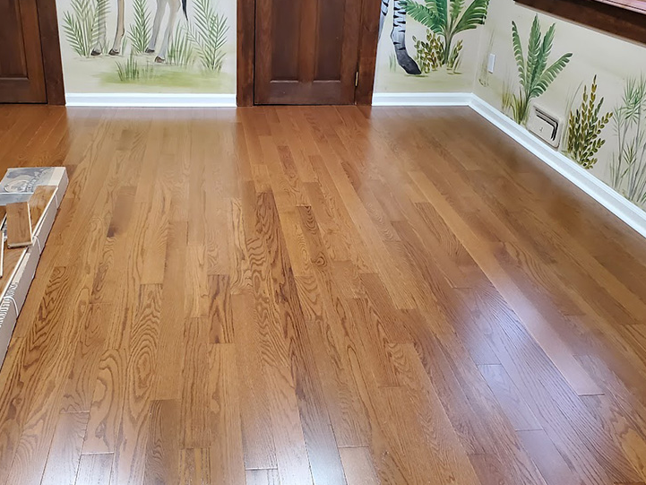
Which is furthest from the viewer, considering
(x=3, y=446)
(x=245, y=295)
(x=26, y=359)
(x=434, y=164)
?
(x=434, y=164)

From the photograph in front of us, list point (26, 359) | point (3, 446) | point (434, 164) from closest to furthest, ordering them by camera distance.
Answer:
1. point (3, 446)
2. point (26, 359)
3. point (434, 164)

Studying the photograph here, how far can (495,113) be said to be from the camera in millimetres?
4490

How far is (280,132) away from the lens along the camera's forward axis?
417 centimetres

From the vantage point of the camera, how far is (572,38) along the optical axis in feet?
11.8

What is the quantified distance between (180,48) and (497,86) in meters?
2.06

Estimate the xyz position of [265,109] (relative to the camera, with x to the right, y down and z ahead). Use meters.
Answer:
(-0.39, -0.89, 4.60)

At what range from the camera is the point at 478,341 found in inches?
89.2

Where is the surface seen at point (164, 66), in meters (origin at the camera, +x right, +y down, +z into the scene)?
(-1.05, -1.16, 4.49)

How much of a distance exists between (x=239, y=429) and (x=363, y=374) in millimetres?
434

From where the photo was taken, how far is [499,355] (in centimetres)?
220

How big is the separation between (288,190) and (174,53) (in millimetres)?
1725

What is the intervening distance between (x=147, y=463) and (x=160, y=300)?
2.52ft

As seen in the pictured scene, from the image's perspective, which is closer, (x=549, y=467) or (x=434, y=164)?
(x=549, y=467)

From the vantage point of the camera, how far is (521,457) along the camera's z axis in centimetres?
180

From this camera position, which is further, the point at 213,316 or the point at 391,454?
the point at 213,316

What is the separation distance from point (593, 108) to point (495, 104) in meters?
1.12

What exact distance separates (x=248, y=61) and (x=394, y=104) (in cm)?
106

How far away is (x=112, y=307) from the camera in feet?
7.54

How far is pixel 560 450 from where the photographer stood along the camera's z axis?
6.02ft

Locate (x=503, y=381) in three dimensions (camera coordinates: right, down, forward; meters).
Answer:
(0.53, 0.41, 2.08)

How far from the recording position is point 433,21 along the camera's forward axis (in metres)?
4.64

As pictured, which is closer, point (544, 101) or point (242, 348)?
point (242, 348)
